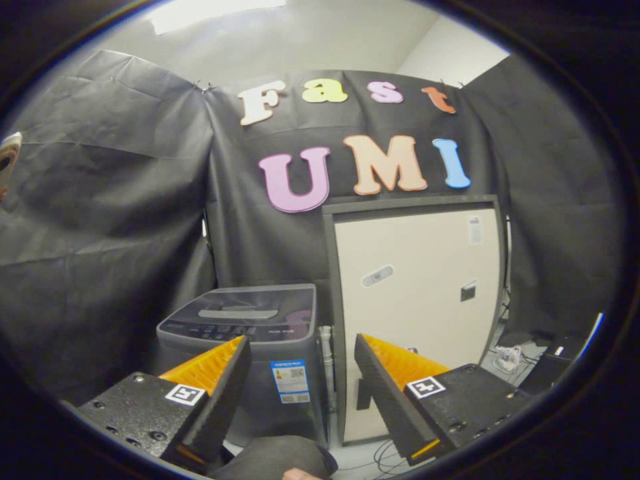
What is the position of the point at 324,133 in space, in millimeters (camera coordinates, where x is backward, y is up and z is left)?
(-697, 436, -22)

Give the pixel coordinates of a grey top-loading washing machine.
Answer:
[258,347]

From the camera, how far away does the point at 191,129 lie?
0.669m

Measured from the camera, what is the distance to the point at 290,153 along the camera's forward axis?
2.331 feet

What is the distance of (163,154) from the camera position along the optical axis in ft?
1.835

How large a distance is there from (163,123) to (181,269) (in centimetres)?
65.0

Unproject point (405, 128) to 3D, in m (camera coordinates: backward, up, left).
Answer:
(-0.691, 0.492, -0.334)

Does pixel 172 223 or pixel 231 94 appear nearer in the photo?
pixel 172 223

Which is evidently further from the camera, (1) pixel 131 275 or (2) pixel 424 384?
(1) pixel 131 275

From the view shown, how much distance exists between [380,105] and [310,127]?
320 millimetres

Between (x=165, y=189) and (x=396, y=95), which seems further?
(x=396, y=95)

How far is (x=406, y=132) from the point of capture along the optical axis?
0.690 meters

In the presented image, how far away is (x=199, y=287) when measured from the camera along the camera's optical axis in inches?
25.17

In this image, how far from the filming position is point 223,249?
0.708 metres

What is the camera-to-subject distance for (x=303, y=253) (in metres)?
0.713

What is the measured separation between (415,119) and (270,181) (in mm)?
651

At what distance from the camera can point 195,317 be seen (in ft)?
1.443

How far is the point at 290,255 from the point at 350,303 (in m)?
0.432
